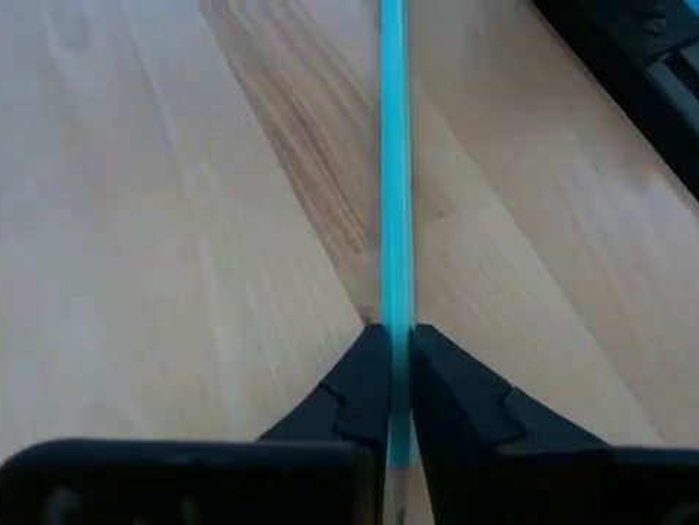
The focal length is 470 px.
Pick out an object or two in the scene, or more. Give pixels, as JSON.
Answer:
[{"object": "long teal pencil", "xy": [393, 161]}]

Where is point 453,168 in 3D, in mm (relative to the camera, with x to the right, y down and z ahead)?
(23, -21, 105)

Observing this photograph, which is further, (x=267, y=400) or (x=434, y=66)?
(x=434, y=66)

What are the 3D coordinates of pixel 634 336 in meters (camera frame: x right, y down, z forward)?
(0.059, 0.015, 0.098)

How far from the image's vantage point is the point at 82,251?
97 millimetres

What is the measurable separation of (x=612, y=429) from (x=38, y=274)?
120mm

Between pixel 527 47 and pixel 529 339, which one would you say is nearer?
pixel 529 339

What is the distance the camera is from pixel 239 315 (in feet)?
0.308

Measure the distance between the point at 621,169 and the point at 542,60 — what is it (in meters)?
0.034

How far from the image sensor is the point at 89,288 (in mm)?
95

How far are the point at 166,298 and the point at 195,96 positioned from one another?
0.047 metres

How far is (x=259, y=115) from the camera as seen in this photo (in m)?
0.107

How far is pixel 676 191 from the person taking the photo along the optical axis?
4.31 inches

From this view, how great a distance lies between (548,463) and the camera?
42 millimetres

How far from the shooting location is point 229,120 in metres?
0.107

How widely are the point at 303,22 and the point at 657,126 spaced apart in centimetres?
9.1

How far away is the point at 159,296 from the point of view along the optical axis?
95 mm
